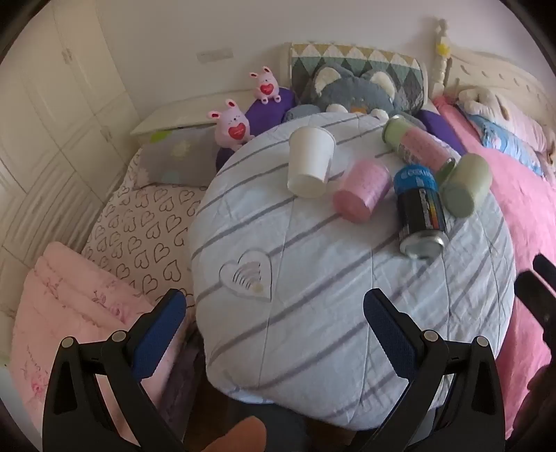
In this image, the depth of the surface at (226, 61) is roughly 1.021 m.
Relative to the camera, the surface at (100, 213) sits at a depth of 1.343 m.
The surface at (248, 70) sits 1.062 m from the camera.
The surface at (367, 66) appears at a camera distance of 0.707 m.
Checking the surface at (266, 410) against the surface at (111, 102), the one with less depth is the surface at (266, 410).
